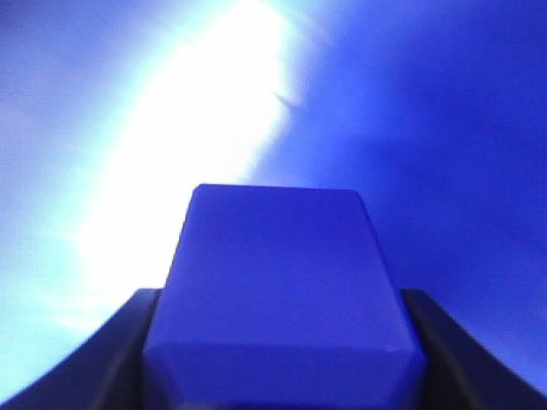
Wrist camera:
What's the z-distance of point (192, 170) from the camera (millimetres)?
234 millimeters
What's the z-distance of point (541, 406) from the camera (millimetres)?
80 millimeters
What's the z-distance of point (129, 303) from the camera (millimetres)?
107 millimeters
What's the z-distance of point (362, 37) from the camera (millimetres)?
224 millimeters
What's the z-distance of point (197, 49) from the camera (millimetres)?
234 millimeters
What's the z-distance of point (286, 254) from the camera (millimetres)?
112 millimeters
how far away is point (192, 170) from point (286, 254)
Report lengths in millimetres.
129 millimeters
